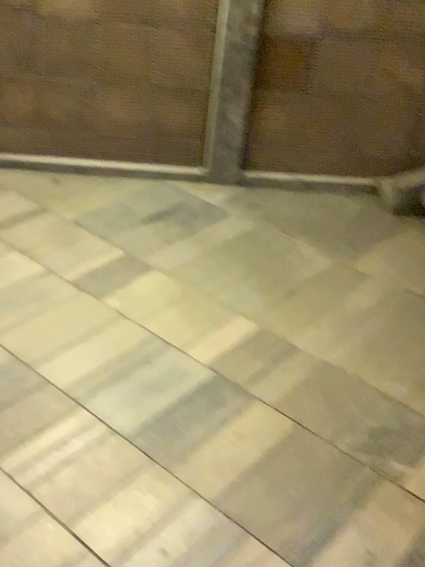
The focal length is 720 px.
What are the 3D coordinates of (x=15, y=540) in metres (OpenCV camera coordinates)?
(-0.46, 0.59, 1.65)

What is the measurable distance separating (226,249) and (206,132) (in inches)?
27.0

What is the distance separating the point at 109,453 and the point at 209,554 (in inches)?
15.3

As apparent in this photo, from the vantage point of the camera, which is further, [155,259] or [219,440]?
[155,259]

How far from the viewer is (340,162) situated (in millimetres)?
3382

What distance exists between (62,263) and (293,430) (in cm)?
113

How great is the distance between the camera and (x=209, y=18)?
301 cm

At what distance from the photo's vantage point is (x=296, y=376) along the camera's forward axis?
227 centimetres

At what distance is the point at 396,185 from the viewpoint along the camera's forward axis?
11.1 ft

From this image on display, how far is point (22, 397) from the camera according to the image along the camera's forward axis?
2054 mm

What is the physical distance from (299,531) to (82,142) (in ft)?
7.05

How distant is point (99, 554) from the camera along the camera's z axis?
5.40 feet

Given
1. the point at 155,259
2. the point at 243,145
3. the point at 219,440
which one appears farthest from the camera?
the point at 243,145

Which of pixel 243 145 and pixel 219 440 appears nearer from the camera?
pixel 219 440

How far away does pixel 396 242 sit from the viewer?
3089 millimetres

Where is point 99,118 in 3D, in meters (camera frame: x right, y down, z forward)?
(-0.52, -0.76, 3.25)

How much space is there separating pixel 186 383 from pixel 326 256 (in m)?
1.01

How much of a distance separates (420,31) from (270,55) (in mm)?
636

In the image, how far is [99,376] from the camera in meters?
2.16

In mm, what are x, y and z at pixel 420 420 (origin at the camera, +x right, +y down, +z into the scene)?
(611, 402, 2164)

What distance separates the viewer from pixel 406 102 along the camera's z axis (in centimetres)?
322

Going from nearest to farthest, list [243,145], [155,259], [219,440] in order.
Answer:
[219,440] → [155,259] → [243,145]
